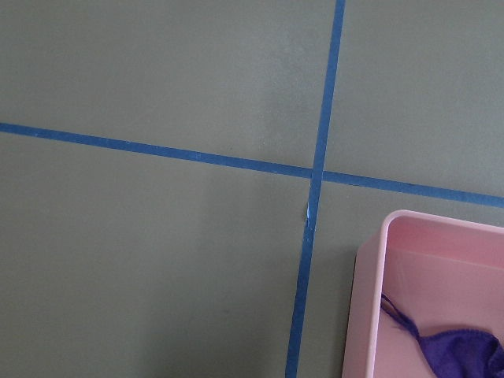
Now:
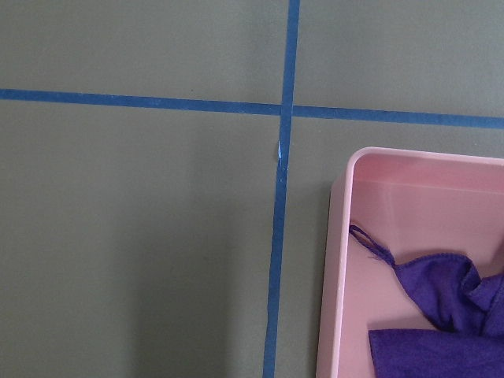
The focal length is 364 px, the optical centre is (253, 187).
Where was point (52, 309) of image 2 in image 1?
[64, 350]
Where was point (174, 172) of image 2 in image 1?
[205, 222]
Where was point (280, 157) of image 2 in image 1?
[308, 218]
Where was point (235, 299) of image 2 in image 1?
[253, 359]
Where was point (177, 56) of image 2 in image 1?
[220, 117]
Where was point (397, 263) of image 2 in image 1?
[421, 335]
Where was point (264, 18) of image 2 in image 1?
[302, 92]
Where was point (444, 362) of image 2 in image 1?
out of view
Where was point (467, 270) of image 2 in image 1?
[493, 349]
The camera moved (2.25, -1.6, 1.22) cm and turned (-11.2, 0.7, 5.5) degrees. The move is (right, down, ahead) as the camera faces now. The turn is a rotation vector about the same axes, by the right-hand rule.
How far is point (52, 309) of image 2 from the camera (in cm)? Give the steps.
Same point in image 1: (64, 350)
Lens distortion: small
With the camera's turn undone = (64, 350) rotated by (11.2, -0.7, -5.5) degrees = (84, 287)
Parallax in x = 84 - 52 = 32 px
Pixels from centre = 84 - 253 = -169 px
Depth = (focal length · move right - pixels from centre · move ahead) / parallax = (364 · 2.25 - (-169) · 1.22) / 32 = (819 - (-206.18)) / 32 = 1025.18 / 32 = 32.0 cm
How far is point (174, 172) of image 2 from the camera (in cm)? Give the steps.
Same point in image 1: (205, 222)
Lens distortion: small
With the camera's turn undone = (205, 222) rotated by (11.2, -0.7, -5.5) degrees = (201, 155)
Parallax in x = 201 - 174 = 27 px
Pixels from centre = 201 - 253 = -52 px
Depth = (focal length · move right - pixels from centre · move ahead) / parallax = (364 · 2.25 - (-52) · 1.22) / 27 = (819 - (-63.44)) / 27 = 882.44 / 27 = 32.7 cm
